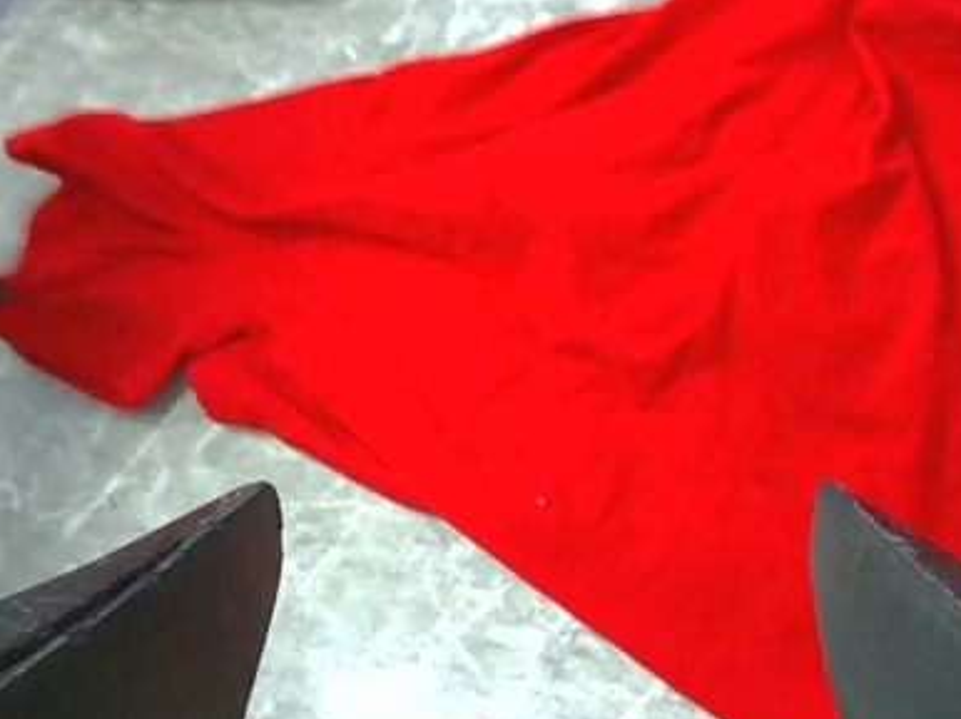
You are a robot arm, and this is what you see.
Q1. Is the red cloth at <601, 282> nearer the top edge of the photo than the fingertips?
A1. Yep.

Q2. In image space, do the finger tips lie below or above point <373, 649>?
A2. Above.

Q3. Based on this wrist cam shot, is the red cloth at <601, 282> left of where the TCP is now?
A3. Nope.

